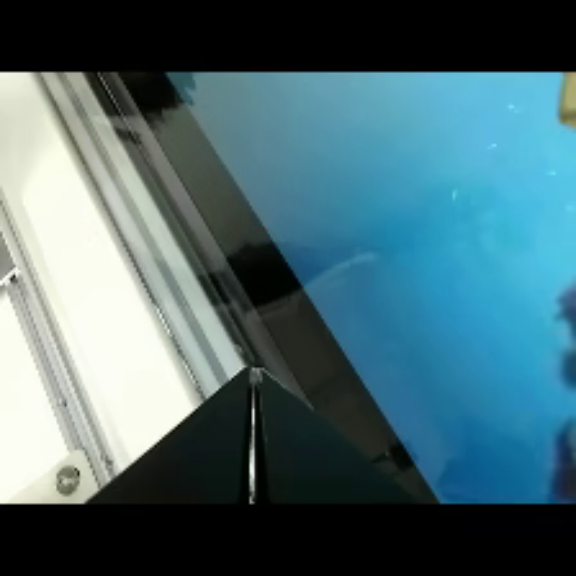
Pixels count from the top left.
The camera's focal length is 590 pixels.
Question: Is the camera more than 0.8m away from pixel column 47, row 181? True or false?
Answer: False

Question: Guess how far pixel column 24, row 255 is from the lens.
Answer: 0.524m

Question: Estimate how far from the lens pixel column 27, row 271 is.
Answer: 0.516m

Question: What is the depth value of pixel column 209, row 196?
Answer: 0.463m

